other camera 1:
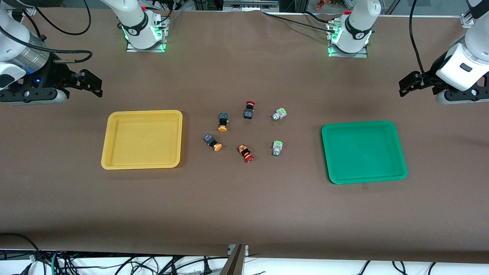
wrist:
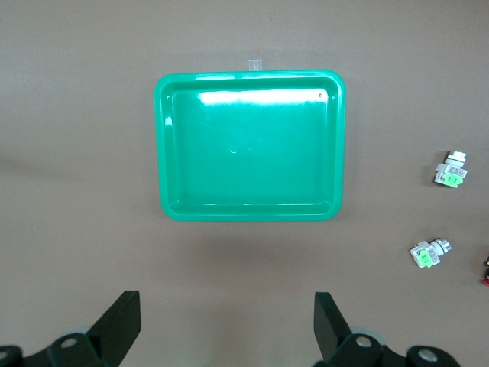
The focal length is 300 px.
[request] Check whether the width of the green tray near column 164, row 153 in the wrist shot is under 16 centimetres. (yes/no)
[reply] No.
